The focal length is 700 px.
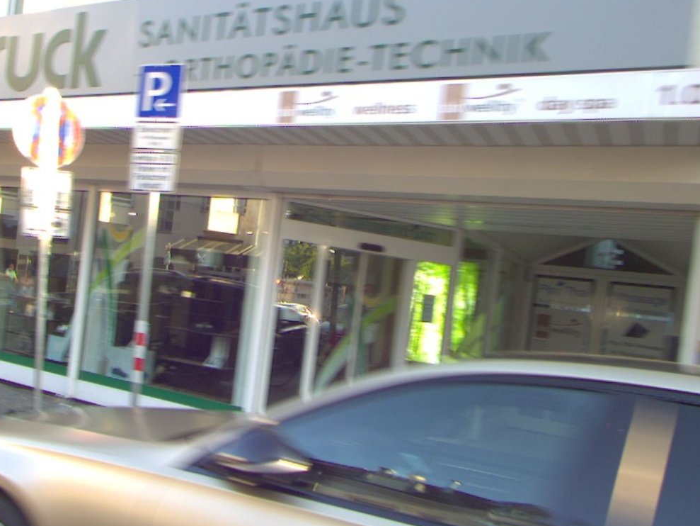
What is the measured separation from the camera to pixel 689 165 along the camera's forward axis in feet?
17.7

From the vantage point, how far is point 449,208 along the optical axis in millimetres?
6571

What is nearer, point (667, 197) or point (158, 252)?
point (667, 197)

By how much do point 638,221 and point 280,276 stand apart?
3.16 m

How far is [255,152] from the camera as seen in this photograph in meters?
6.73

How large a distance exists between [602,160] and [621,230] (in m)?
1.31

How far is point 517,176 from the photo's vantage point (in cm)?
583

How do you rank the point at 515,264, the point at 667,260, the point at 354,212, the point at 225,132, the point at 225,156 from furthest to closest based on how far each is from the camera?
the point at 515,264
the point at 667,260
the point at 354,212
the point at 225,156
the point at 225,132

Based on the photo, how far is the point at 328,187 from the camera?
650 centimetres

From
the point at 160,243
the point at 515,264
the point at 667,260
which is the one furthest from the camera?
the point at 160,243

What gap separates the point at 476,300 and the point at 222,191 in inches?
219

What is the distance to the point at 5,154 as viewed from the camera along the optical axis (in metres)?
8.11

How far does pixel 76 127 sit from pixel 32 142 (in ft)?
1.40

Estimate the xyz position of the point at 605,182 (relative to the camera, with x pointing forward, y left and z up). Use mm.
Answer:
(5598, -1850, 559)

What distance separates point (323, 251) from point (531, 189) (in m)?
2.28

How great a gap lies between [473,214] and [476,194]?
2.23 feet

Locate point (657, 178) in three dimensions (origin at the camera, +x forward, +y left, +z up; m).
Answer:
(5.45, -2.14, 0.56)

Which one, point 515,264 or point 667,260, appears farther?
point 515,264

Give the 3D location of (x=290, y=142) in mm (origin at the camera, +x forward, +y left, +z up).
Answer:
(6447, 560, 1054)

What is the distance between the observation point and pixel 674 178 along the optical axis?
5.41 m

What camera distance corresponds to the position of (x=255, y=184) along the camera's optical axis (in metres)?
6.80

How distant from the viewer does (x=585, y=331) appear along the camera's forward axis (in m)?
11.1

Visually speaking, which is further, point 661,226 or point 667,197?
point 661,226
